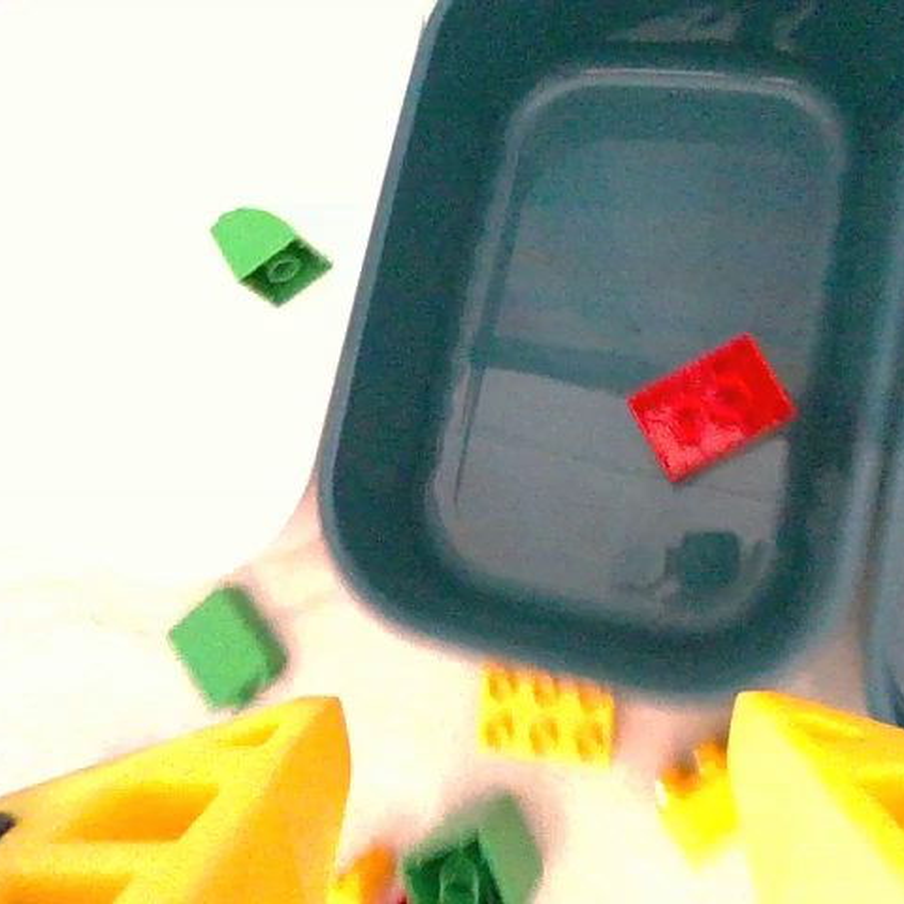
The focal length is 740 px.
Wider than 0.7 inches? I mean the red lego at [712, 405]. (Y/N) Y
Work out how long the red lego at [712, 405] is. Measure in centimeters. Looks like 4.7 centimeters.
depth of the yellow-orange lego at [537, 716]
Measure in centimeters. 25.8 centimeters.
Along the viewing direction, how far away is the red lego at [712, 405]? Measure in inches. It's 10.0 inches away.
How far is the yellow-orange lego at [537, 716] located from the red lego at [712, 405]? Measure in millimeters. It comes to 124 millimeters.
